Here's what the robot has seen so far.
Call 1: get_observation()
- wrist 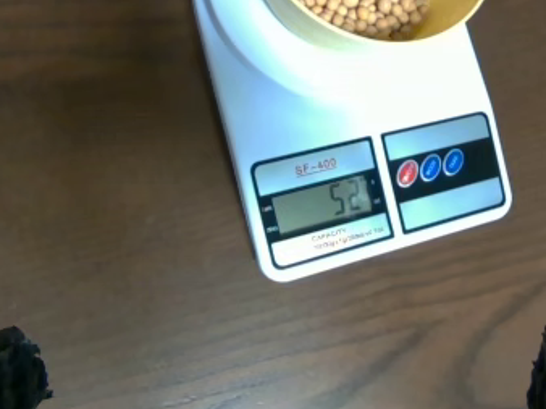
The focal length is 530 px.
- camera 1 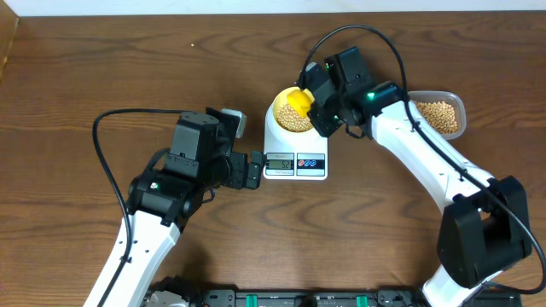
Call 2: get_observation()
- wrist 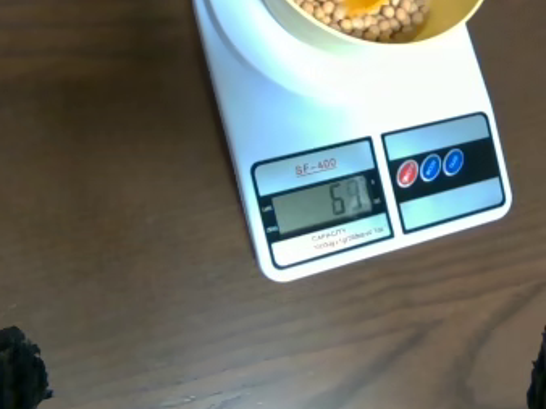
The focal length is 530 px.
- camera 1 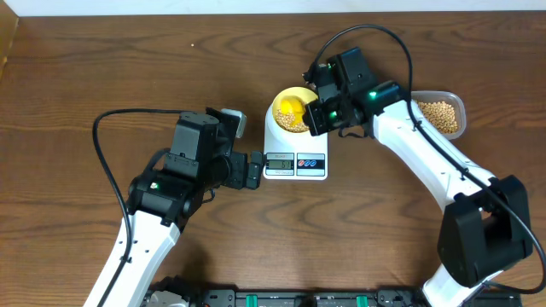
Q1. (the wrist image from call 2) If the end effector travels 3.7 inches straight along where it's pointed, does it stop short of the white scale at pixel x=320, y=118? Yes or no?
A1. Yes.

